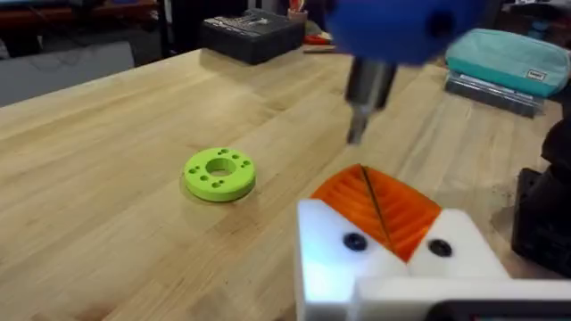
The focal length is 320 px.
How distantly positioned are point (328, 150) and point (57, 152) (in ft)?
1.236

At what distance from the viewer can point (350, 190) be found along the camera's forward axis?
14.8 centimetres

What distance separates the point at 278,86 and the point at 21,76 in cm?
114.4

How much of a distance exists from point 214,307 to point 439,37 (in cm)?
28.4

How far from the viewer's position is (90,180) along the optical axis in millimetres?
395

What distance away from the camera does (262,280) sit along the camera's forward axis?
31.6cm

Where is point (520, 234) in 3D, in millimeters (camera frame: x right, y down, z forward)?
(288, 85, 393)

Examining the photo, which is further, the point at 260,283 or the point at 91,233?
the point at 91,233

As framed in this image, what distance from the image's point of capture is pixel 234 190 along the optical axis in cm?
38.4

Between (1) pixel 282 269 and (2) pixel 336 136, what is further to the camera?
(2) pixel 336 136

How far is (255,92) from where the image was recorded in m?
0.632

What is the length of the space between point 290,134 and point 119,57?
1.233m

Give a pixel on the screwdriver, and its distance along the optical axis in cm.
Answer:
(402, 21), 7.0 cm

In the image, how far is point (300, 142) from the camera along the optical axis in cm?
51.5

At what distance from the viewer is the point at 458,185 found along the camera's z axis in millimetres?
473

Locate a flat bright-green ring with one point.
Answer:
(219, 174)

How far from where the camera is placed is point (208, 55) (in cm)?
75.0

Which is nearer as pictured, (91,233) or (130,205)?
(91,233)

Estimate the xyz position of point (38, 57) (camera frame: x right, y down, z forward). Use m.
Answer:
(-0.930, -0.405, 1.236)
